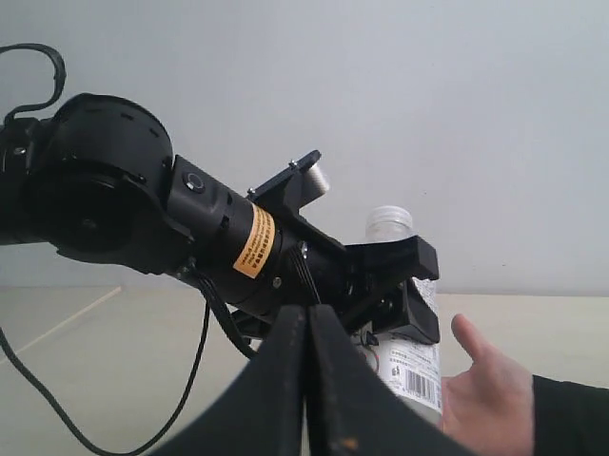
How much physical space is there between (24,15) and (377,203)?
737 mm

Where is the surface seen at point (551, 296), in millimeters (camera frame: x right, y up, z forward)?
(340, -120, 648)

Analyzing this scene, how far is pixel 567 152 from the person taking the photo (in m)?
0.596

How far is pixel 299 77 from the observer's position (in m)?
0.707

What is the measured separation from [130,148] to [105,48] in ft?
2.280

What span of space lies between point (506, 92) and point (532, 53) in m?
0.052

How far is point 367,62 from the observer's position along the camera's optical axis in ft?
2.161

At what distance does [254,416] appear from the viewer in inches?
2.76

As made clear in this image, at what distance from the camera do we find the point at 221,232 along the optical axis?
0.262 metres

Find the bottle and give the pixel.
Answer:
(411,366)

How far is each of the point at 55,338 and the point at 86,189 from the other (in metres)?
0.797

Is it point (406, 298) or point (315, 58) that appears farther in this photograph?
point (315, 58)

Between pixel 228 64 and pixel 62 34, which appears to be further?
pixel 62 34

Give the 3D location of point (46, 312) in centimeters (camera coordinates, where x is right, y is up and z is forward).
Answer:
(-55.9, -22.4, 102.9)

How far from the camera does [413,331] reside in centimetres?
28.1

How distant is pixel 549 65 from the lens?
570mm

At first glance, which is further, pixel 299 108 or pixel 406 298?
pixel 299 108

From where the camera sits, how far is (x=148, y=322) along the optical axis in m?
0.864
